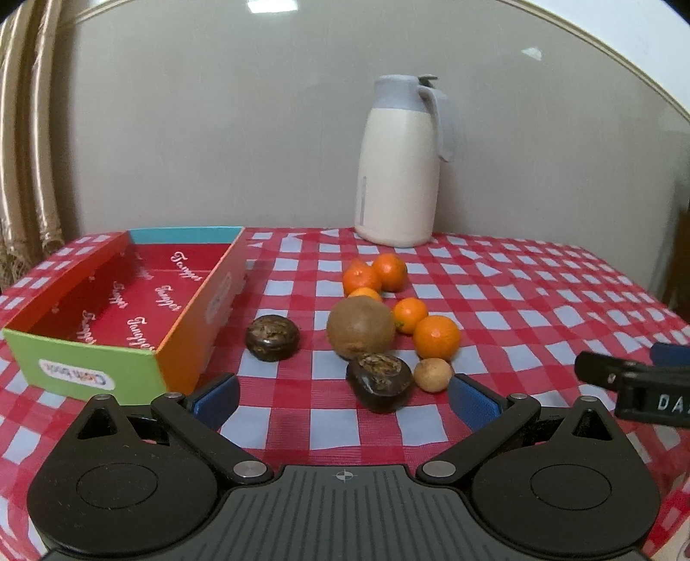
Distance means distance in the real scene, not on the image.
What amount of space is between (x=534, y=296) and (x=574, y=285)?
12.5 centimetres

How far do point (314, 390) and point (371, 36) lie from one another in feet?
1.858

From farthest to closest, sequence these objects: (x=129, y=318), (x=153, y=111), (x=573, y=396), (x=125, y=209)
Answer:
(x=125, y=209) > (x=153, y=111) > (x=129, y=318) > (x=573, y=396)

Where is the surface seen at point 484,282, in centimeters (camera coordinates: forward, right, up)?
(38.8, 17.9, 2.0)

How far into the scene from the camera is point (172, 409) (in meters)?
0.082

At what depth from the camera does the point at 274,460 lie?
6.40 inches

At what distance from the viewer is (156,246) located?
0.350 m

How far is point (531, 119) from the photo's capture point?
0.501 meters

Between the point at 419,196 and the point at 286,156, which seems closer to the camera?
the point at 419,196

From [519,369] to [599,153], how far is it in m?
0.672

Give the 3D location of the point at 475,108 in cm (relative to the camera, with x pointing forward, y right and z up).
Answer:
(49.5, 24.6, 35.5)

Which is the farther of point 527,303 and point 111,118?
point 111,118

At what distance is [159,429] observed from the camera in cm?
8.2

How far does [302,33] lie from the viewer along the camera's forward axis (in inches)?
16.48

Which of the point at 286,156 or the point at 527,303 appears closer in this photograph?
the point at 527,303

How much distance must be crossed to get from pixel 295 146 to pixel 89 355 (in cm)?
48.4

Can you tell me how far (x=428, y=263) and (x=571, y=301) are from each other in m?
0.209

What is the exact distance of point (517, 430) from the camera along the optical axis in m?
0.073

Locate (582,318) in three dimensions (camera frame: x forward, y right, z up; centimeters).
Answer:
(30.2, 27.7, -2.4)

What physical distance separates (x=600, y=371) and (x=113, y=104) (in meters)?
0.795

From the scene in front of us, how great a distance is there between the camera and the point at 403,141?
0.405m

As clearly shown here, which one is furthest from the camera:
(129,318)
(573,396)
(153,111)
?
(153,111)

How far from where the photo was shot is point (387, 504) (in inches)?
2.00
